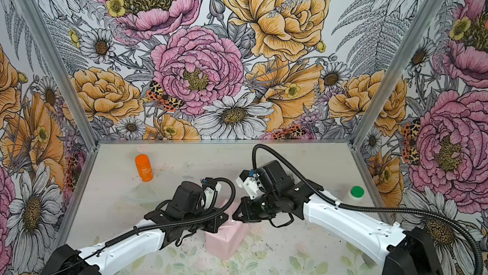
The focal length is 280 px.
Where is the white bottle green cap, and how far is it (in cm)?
(356, 192), 95.4 cm
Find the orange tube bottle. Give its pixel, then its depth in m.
(144, 165), 1.055 m
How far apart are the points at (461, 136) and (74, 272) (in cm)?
99.6
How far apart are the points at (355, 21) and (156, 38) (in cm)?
65.6
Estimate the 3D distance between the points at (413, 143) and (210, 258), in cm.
78.3
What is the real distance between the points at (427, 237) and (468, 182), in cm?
43.8
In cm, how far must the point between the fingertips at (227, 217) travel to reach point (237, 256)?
15.5
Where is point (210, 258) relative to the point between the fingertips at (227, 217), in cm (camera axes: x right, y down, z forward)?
-5.0, 14.4, 5.3
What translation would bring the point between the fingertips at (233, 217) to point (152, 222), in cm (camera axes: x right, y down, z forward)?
-19.6, -2.6, -21.1
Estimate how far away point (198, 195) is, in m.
0.69
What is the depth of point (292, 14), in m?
0.89
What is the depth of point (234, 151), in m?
1.23
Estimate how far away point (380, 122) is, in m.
1.12
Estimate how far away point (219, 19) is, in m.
0.90
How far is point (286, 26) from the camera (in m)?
0.91
